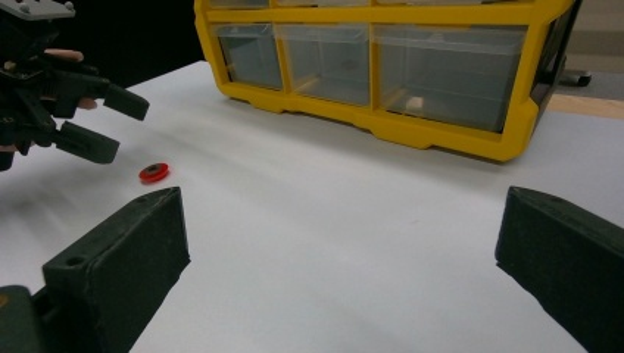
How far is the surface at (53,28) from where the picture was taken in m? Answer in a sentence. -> Its depth is about 0.278 m.
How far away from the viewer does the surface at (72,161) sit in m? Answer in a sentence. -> The surface at (72,161) sits about 0.373 m away.
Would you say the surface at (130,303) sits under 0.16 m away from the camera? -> Yes
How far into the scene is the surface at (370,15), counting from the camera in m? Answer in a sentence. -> I'd say 0.270 m.
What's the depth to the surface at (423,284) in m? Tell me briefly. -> Close to 0.182 m.
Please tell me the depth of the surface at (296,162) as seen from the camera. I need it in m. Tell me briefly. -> Close to 0.308 m.
